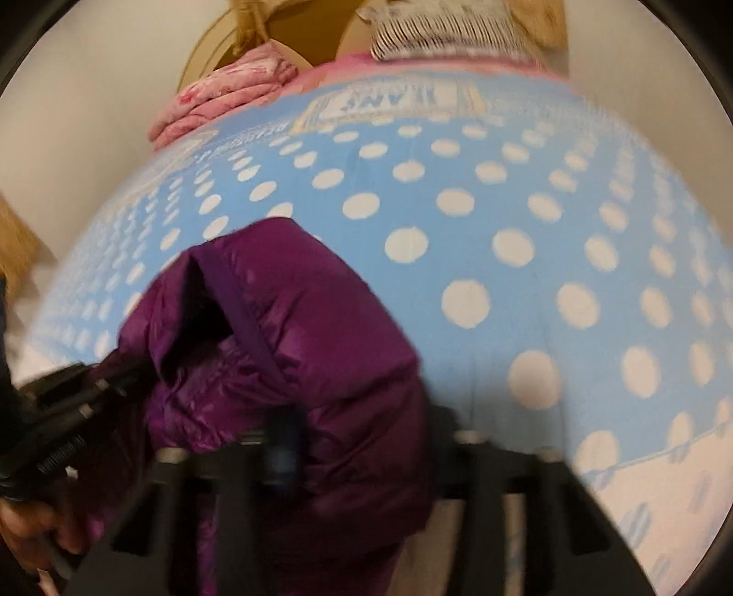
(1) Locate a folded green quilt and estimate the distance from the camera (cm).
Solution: folded green quilt not found
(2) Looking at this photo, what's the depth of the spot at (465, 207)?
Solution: 17.2 centimetres
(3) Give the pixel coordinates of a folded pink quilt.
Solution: (229, 99)
